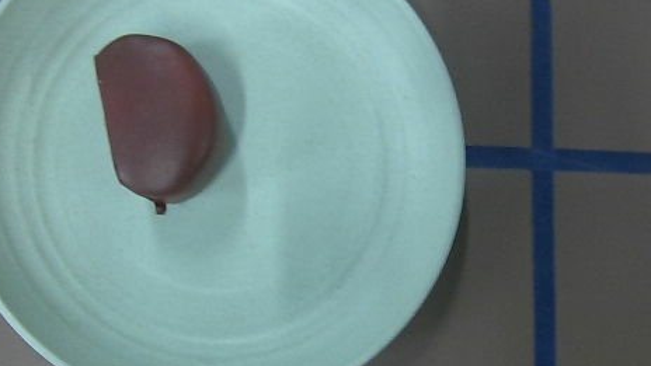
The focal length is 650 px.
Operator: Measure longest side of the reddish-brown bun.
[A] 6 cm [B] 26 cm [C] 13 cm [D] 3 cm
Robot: A
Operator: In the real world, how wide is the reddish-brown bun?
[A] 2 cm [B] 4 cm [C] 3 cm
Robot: B
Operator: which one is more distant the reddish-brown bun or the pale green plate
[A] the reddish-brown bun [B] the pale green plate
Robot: B
